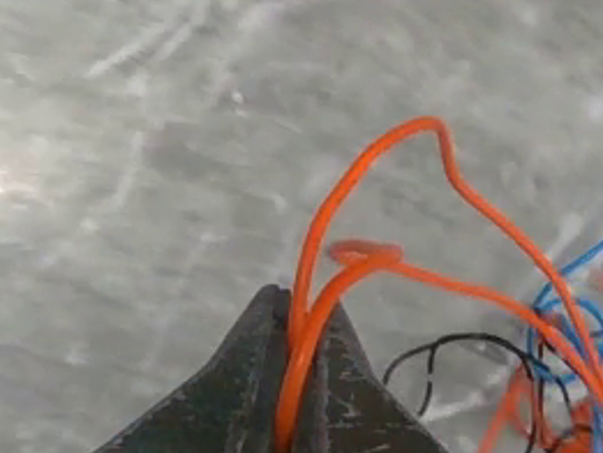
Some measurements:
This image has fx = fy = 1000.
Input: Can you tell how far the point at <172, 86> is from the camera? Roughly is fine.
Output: 27 centimeters
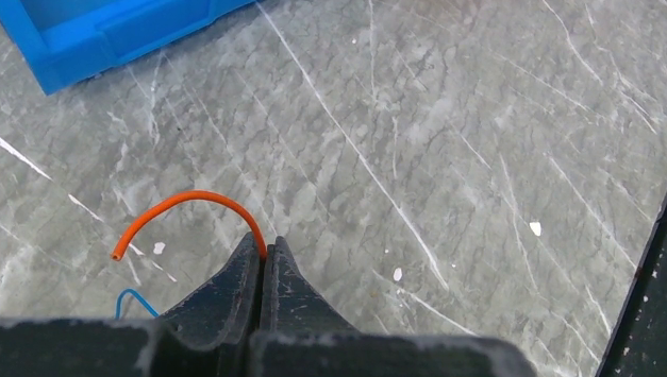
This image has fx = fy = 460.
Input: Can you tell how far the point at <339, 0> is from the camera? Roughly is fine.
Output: 35 centimeters
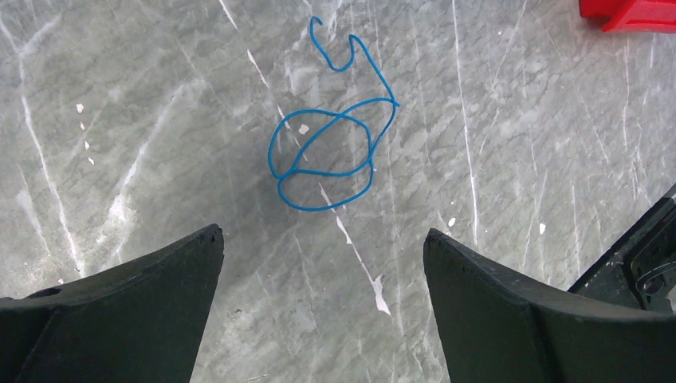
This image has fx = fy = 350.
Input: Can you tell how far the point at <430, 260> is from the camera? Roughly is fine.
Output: 14 centimeters
